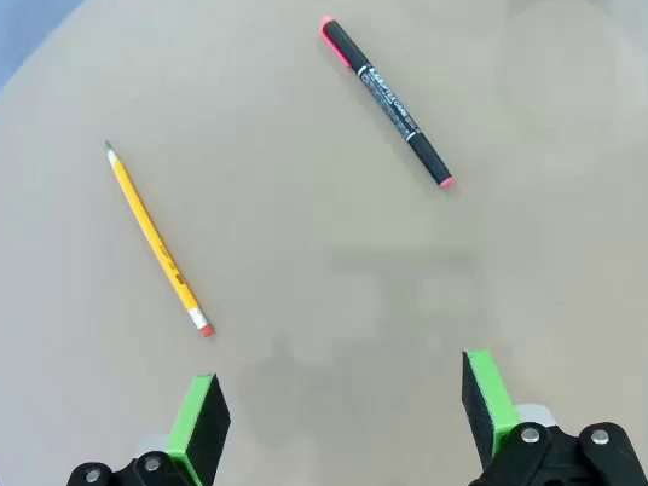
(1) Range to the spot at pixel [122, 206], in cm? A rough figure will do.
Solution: 29 cm
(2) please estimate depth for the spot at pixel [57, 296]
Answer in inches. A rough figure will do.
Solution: 11 in
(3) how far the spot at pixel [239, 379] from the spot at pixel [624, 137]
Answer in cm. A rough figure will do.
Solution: 29 cm
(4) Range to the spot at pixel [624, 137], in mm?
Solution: 228 mm
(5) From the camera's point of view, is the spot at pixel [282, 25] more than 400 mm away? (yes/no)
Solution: No
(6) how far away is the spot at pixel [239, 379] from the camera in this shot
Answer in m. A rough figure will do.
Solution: 0.26 m
